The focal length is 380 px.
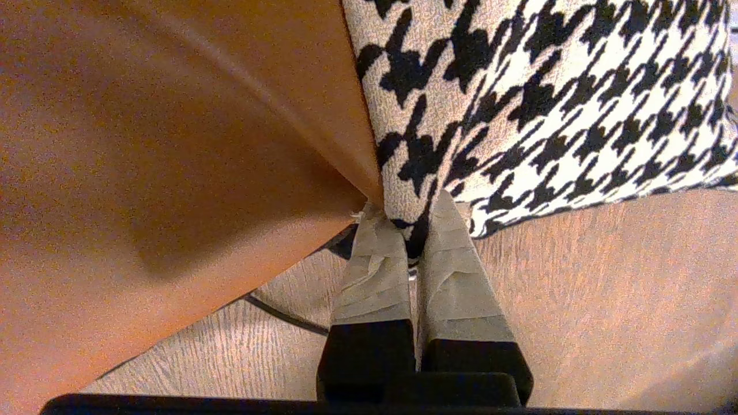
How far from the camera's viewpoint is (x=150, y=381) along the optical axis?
437mm

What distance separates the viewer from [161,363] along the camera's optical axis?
1.430ft

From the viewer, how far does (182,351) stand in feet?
1.453

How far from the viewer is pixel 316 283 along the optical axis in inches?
19.23

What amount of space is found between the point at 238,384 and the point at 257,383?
24 millimetres

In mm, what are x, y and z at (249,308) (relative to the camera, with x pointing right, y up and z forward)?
(-146, -119, 460)

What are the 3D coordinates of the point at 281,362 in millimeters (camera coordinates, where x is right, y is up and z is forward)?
(-119, -204, 504)

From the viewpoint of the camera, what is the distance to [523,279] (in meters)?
0.659

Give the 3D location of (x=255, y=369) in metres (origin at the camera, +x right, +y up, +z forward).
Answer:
(-0.150, -0.207, 0.491)

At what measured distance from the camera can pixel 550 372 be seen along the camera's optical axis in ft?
2.648

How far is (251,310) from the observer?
1.517 feet

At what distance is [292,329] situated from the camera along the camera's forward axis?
49.6cm

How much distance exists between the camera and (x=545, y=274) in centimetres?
68.2
